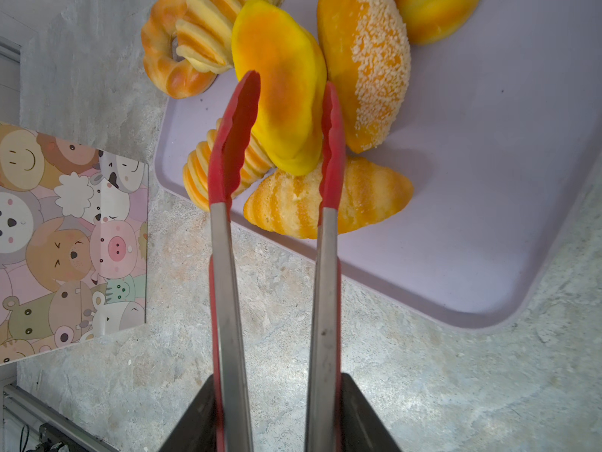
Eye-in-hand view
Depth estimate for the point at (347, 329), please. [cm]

Roughly 22.0 centimetres.

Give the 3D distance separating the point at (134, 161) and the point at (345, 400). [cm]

roughly 36.8 centimetres

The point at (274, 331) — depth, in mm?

I'd estimate 247 millimetres.

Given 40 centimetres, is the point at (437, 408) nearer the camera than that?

yes

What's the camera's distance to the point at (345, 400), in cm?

7.3 centimetres.

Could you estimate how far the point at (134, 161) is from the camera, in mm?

Looks like 325 millimetres.

